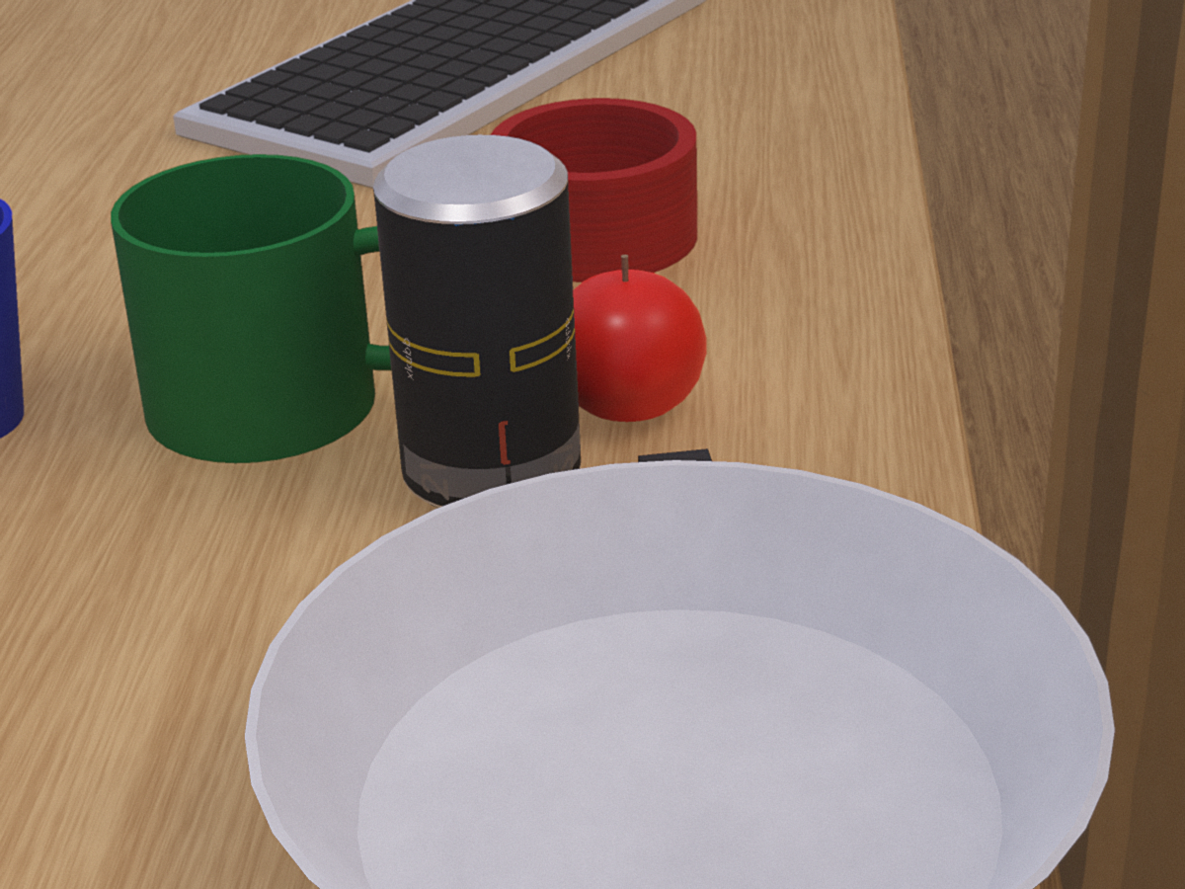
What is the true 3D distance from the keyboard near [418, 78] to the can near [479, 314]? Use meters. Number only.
0.399
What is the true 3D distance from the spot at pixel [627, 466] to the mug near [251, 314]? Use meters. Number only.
0.159
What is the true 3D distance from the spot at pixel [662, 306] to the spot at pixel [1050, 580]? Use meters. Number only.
1.266
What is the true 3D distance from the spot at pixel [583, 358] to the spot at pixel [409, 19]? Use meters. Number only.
0.436
